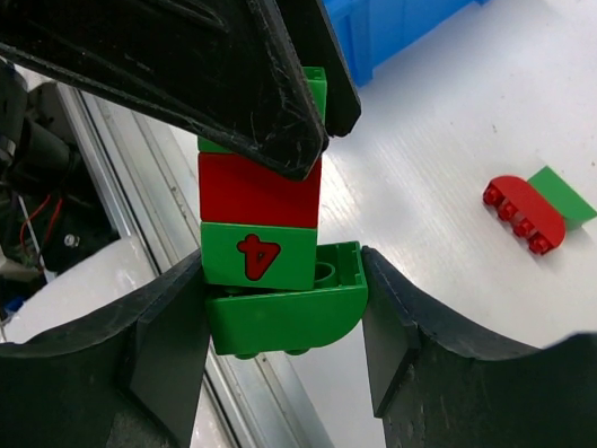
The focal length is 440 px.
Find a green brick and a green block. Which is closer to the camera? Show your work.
Green brick: pixel (549, 184), depth ≈ 31.1 cm
Green block: pixel (251, 323), depth ≈ 12.6 cm
Compare the depths: 12.6 < 31.1
Closer to the camera: green block
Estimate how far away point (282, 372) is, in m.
0.340
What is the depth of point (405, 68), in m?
0.397
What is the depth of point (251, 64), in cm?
9.7
